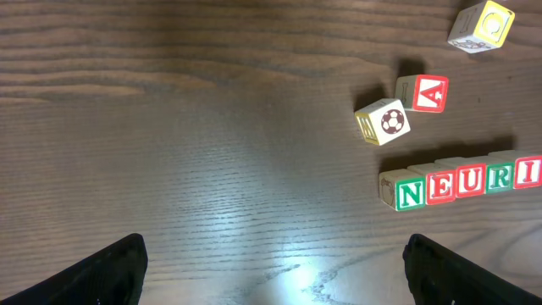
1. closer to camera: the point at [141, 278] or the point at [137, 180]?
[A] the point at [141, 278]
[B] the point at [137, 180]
[A]
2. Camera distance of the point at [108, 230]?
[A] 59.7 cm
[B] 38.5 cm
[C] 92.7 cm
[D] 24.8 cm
[D]
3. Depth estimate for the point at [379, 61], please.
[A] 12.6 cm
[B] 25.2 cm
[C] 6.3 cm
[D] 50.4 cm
[B]
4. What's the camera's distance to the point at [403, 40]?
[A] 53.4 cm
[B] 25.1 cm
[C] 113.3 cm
[B]
